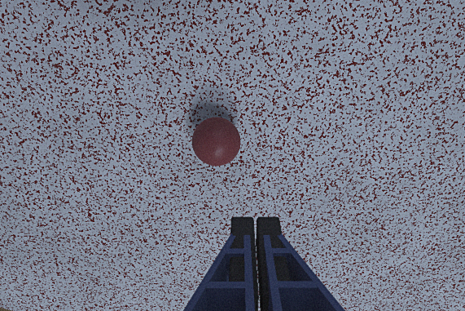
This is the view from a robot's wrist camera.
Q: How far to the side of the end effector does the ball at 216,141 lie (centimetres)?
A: left: 2.2
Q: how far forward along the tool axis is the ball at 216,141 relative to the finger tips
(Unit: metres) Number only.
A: 0.139
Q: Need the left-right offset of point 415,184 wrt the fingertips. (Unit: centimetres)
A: right: 16.5
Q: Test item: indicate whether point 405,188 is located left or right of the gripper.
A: right
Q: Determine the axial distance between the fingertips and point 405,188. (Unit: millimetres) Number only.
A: 176
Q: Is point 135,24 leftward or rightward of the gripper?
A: left
